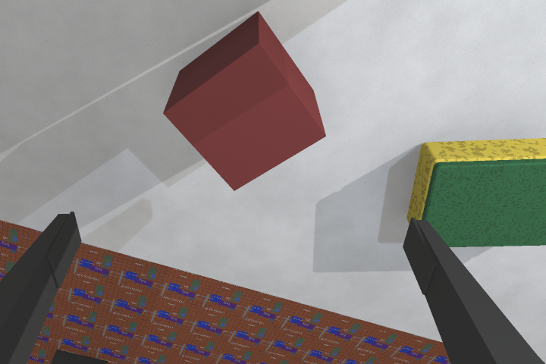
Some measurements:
Quick one: fingertip distance to the sponge near [488, 192]?
A: 11.2cm
B: 6.3cm
C: 19.8cm
C
How far must the fingertips go to be at the block near [245, 104]?
A: 15.1cm
B: 8.7cm
C: 5.0cm
D: 26.3cm
B
Which way should I jog the tool to line it up with the spot at [272, 34], left or right?
A: left
B: right
B
Does the end effector have to travel left to line up with the spot at [514, 128]?
A: Yes
B: No
B
